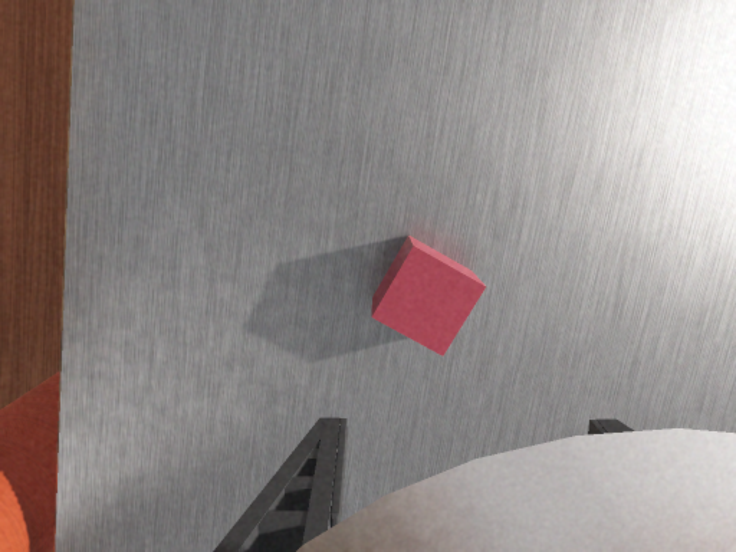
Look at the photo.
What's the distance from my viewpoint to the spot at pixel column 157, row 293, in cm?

25.6

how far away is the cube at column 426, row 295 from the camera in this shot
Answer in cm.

22.0

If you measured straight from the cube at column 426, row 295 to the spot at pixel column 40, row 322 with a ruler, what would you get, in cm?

83.4

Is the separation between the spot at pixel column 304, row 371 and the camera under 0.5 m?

Yes.

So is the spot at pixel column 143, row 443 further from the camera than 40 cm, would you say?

No.

